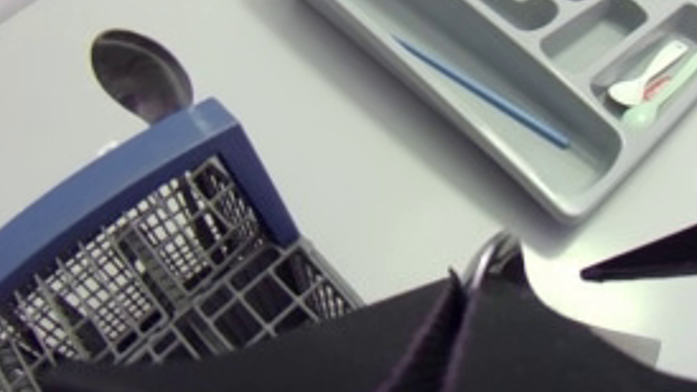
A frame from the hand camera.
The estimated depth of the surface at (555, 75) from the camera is 0.40 m.
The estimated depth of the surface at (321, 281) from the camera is 0.24 m.
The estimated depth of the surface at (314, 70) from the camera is 0.47 m.
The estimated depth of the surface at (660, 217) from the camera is 0.38 m.
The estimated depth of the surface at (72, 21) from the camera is 0.52 m.
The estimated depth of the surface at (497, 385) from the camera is 0.05 m.
